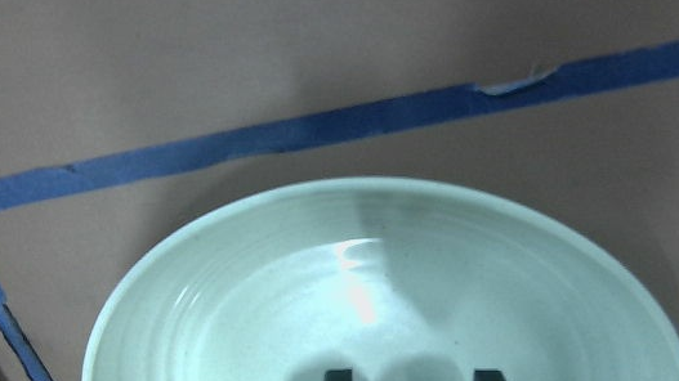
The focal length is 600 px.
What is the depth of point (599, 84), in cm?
15.9
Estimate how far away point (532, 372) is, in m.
0.20
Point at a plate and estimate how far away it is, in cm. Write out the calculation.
Position in the image: (418, 283)
Edges: (89, 341), (664, 316)
Apparent size = sqrt((664 - 89)^2 + (341 - 316)^2) = 576 px
Real size ≈ 16.6 cm
Distance = focal length * real size / apparent size = 600 * 16.6 / 576 = 17.3 cm
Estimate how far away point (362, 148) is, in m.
0.17
